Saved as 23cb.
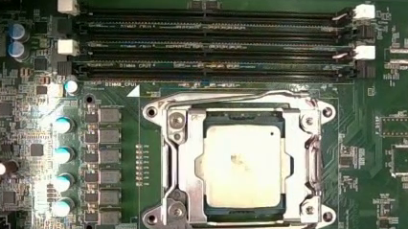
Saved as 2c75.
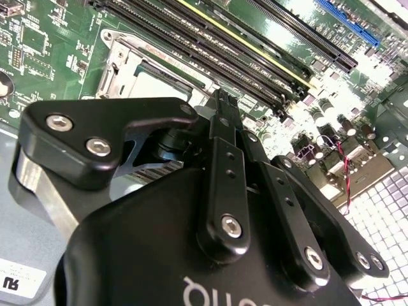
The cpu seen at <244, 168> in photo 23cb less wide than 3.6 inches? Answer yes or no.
Yes
